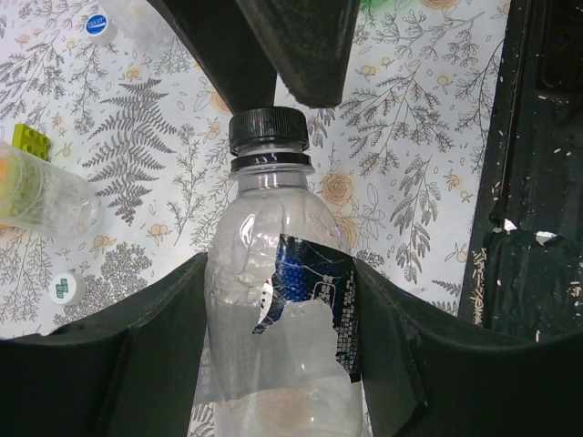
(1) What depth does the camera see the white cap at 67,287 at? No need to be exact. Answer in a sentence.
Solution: Seen from the camera, the white cap at 67,287 lies at a depth of 32cm.
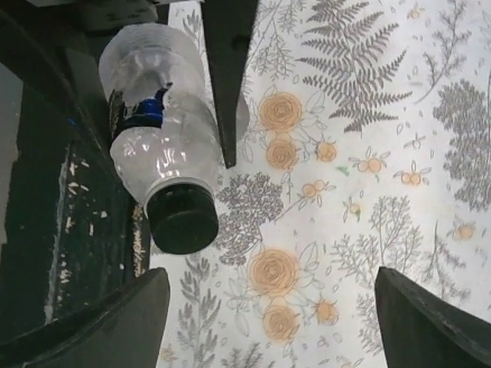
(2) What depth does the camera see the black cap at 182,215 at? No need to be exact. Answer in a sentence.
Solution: Seen from the camera, the black cap at 182,215 lies at a depth of 19cm.
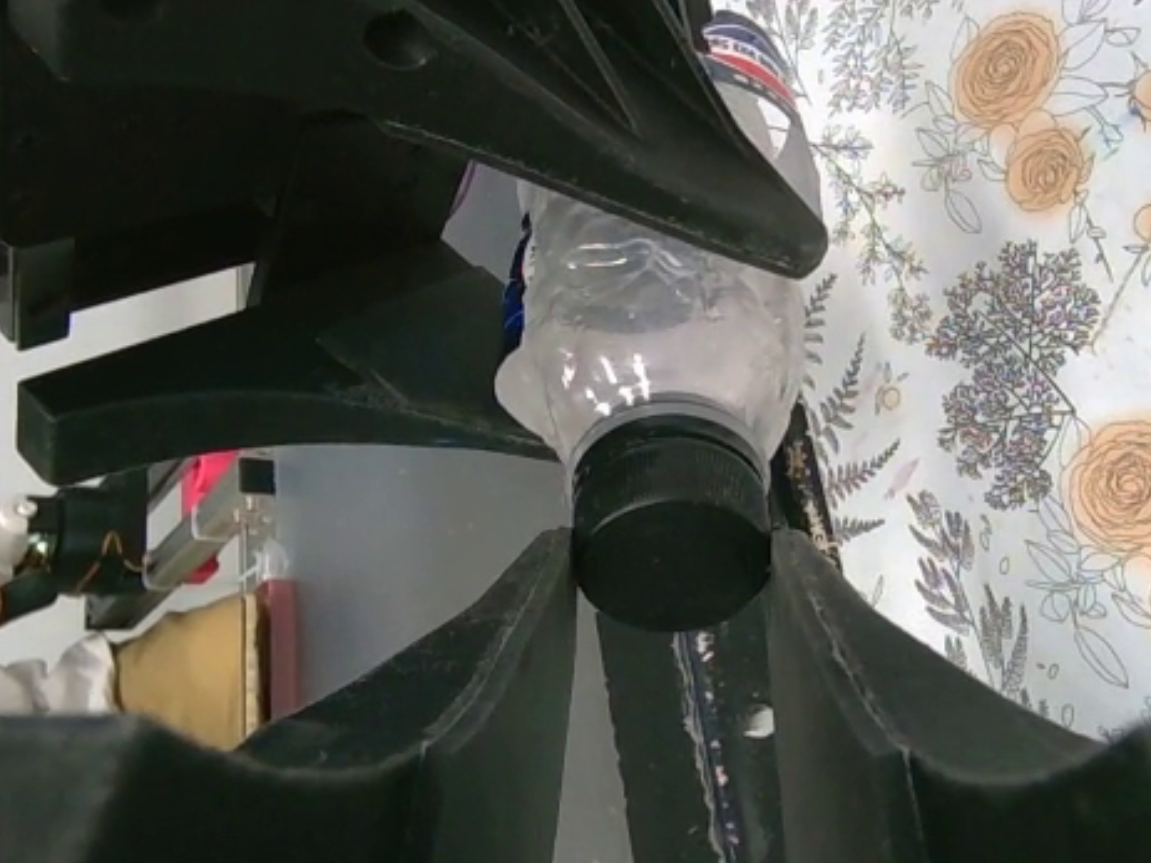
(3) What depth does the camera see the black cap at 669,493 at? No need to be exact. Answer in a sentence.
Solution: Seen from the camera, the black cap at 669,493 lies at a depth of 14cm.
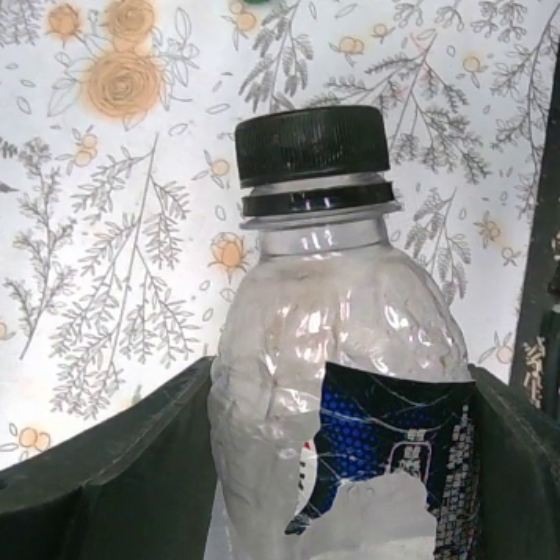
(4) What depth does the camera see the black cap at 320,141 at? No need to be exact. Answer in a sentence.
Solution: Seen from the camera, the black cap at 320,141 lies at a depth of 11cm.
